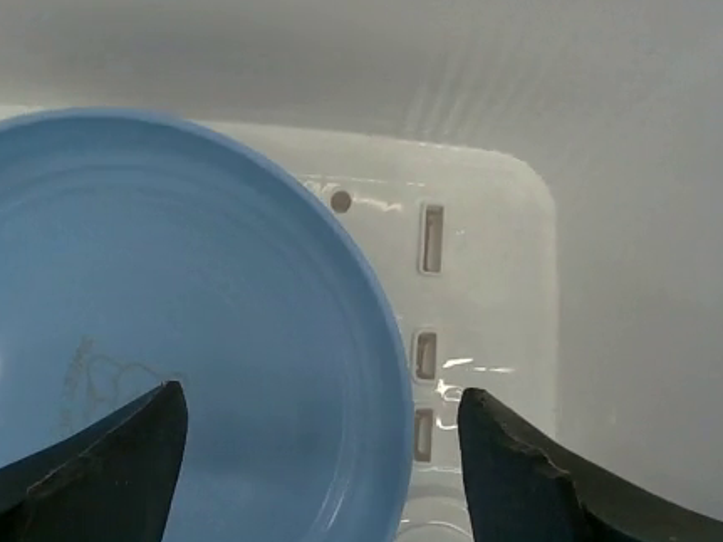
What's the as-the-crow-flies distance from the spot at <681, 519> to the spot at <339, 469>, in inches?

6.3

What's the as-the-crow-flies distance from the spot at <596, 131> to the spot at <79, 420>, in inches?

8.3

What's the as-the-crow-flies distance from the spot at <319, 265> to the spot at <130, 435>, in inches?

5.3

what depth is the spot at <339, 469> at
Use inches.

8.9

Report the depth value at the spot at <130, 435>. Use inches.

4.4

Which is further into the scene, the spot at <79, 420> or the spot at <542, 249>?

spot at <542, 249>

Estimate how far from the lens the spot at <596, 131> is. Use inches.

9.3

